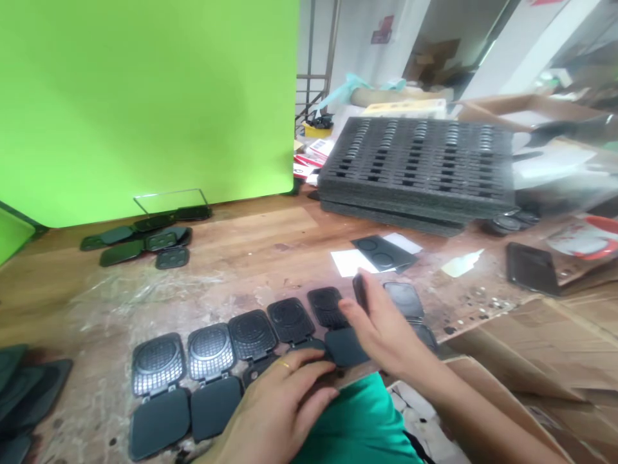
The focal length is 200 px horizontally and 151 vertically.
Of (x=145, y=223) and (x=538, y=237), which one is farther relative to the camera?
(x=538, y=237)

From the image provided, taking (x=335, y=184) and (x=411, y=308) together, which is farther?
(x=335, y=184)

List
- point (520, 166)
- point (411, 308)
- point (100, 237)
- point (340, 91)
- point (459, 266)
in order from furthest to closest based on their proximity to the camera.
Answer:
point (340, 91), point (520, 166), point (100, 237), point (459, 266), point (411, 308)

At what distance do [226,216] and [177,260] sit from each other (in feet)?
0.64

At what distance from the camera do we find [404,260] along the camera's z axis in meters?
0.45

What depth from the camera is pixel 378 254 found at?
0.46 m

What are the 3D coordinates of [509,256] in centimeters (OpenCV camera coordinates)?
(45.8, 7.5, 48.2)

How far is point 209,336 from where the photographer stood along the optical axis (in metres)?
0.30

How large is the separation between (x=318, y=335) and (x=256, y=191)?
487mm

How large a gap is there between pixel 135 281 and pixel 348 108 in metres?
1.03

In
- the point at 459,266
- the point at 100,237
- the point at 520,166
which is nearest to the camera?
the point at 459,266

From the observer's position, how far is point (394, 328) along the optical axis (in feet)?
0.71

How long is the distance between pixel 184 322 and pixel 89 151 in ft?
1.58

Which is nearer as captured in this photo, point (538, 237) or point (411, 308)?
point (411, 308)

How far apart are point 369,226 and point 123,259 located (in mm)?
567

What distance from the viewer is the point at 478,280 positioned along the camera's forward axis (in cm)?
42.9

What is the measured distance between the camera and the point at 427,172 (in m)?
0.40

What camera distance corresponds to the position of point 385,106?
668mm

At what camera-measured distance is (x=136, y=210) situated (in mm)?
498

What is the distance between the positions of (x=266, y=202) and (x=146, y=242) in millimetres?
321

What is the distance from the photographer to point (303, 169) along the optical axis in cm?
75.1

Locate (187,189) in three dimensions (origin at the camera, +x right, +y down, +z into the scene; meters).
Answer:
(-0.305, -0.141, 0.506)

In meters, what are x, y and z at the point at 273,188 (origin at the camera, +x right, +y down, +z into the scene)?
(-0.103, -0.170, 0.604)
